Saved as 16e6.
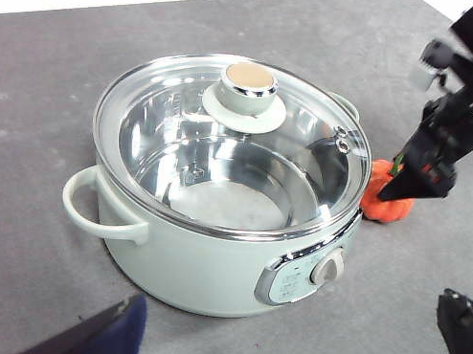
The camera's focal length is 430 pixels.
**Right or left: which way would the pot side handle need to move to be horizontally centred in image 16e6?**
right

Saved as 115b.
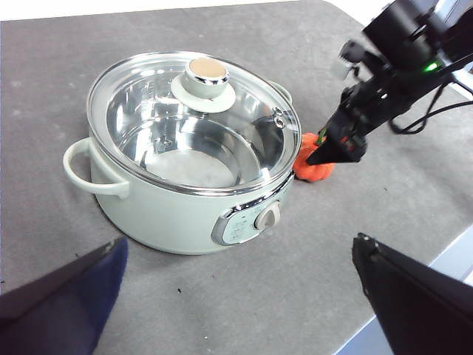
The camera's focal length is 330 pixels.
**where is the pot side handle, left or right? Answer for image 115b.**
left

